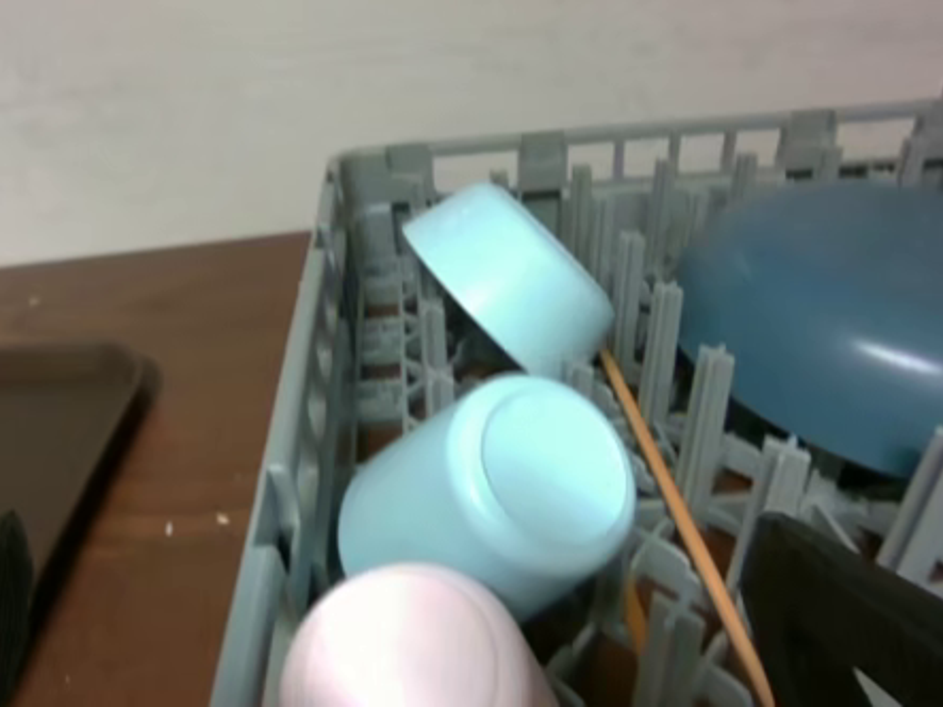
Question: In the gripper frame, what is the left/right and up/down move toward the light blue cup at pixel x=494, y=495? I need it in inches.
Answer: right by 1.0 and down by 1.7

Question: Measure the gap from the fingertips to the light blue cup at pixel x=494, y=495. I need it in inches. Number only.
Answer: 3.4

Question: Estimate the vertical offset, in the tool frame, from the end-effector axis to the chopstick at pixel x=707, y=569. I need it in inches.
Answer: down by 4.8

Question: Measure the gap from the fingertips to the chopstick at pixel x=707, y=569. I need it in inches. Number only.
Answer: 8.3

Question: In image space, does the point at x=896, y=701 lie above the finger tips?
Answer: no

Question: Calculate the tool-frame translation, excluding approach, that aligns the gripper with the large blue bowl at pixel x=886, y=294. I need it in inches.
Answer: right by 7.3 and down by 1.1

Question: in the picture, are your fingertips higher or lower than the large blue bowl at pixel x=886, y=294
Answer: lower

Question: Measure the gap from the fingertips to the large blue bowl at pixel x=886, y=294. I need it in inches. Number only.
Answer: 10.0

